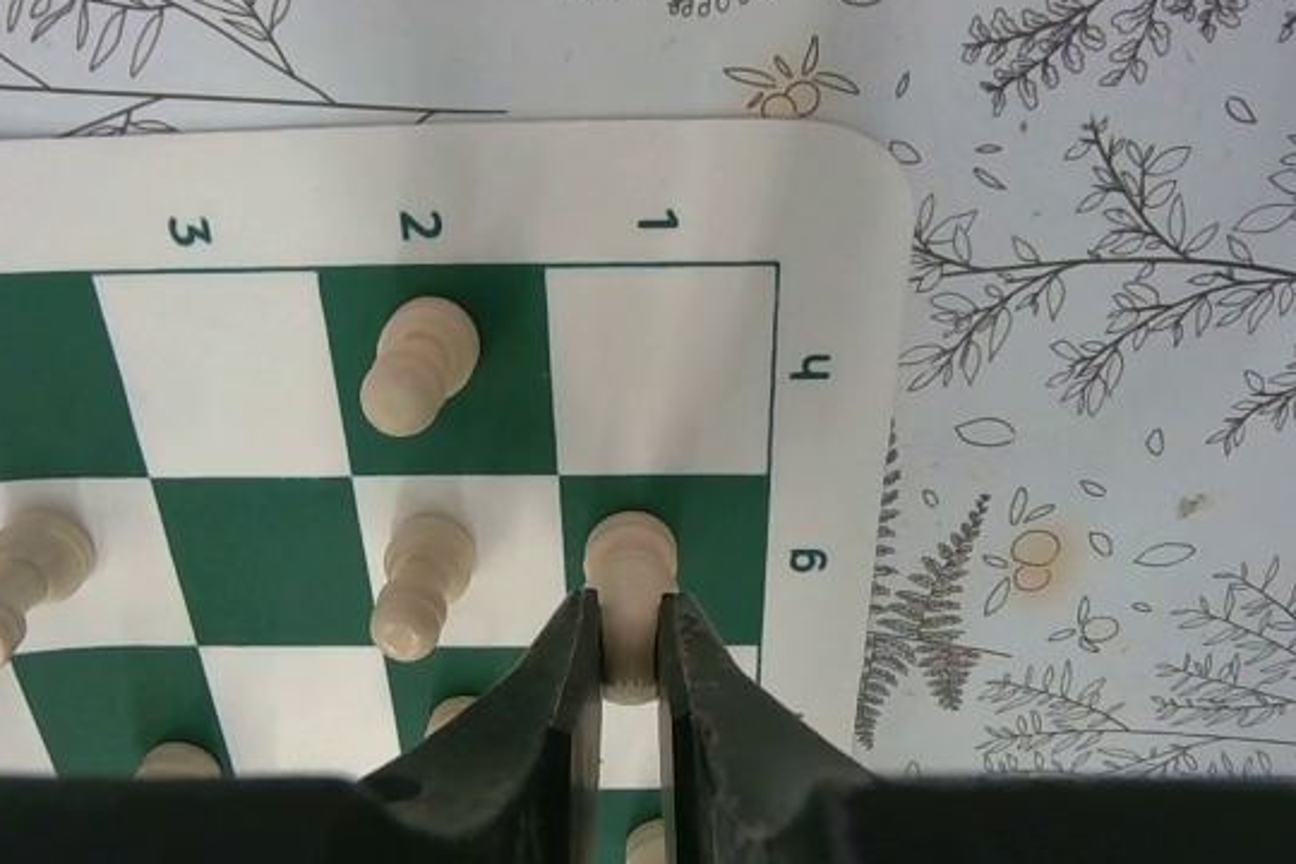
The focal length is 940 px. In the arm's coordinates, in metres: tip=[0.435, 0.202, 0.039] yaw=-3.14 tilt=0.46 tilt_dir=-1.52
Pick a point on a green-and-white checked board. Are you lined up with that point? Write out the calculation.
Green-and-white checked board: at (116, 334)
Where the gripper would land: (624, 617)
Error right in the picture ≈ -0.086 m
Error up in the picture ≈ 0.039 m
Picture right, in the arm's axes = (cos(yaw), sin(yaw)) = (cos(-3.14), sin(-3.14)) = (-1.000, -0.002)
Picture up, in the arm's axes = (-sin(yaw), cos(yaw)) = (0.002, -1.000)
Move = error right · picture right + error up · picture up = -0.086 · (-1.000, -0.002) + 0.039 · (0.002, -1.000) = (0.086, -0.039) m
Goal = tip + move = (0.435, 0.202) + (0.086, -0.039) = (0.521, 0.163) m
Distance to move = √(0.086² + (-0.039)²) = 0.094 m
Lined up (within 0.02 m)? 0.094 ≥ 0.02, so no
